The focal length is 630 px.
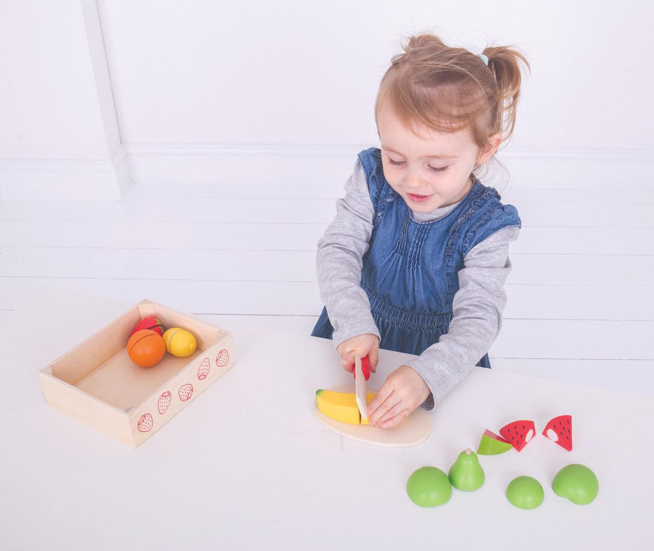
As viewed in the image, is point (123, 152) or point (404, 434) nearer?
point (404, 434)

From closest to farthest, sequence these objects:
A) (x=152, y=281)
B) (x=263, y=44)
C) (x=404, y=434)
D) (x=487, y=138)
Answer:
(x=404, y=434) < (x=487, y=138) < (x=152, y=281) < (x=263, y=44)

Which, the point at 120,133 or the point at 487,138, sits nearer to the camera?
the point at 487,138

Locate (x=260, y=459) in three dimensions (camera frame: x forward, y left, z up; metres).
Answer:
(0.73, 0.08, -0.21)

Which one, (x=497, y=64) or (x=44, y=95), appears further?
(x=44, y=95)

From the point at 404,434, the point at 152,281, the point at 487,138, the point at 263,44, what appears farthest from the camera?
the point at 263,44

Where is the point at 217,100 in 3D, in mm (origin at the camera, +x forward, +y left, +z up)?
(2492, 431, 686)

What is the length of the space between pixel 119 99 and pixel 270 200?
72 cm

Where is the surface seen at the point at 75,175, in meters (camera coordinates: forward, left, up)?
(2.47, 0.98, 0.39)

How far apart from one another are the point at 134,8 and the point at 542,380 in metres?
2.09

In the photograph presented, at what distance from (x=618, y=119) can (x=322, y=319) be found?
183 centimetres

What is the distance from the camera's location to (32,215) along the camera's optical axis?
239cm

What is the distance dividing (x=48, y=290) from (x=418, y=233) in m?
0.64

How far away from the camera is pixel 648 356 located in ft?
5.74

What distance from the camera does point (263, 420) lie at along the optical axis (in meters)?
0.79

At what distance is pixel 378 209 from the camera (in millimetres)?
1167

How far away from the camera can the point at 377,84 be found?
7.88ft

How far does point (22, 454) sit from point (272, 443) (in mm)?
289

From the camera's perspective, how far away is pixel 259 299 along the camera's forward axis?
6.36 feet

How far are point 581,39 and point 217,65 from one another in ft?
4.47

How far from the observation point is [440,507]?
68 cm

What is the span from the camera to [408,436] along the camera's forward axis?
0.77 m

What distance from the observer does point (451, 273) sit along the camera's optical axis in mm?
1107
